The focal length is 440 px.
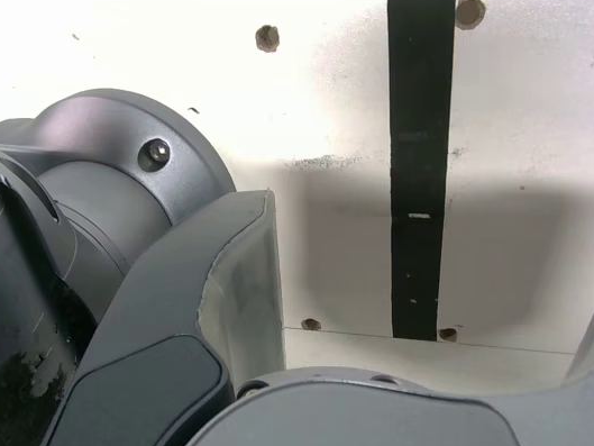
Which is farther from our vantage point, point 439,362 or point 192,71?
point 439,362

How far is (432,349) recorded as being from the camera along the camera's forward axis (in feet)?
0.694

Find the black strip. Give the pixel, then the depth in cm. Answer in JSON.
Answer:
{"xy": [419, 155], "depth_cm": 16.3}

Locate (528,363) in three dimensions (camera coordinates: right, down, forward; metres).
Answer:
(0.105, 0.064, 0.203)

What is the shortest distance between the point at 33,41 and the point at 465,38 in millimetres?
161

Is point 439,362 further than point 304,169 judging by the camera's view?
Yes

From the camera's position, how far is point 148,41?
0.526 feet

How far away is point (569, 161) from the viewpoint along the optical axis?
0.502 ft

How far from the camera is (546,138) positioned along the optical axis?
151mm

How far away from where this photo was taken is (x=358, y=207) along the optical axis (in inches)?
7.05

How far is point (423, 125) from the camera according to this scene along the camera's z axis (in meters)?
0.157

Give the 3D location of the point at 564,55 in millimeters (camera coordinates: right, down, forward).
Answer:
(80, -50, 137)

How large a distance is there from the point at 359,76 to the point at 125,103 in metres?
0.089

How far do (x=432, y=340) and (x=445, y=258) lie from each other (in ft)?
0.157

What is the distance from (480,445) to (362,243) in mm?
137

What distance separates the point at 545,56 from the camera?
0.454 ft

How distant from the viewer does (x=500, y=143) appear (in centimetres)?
15.5

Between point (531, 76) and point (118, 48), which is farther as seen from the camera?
point (118, 48)
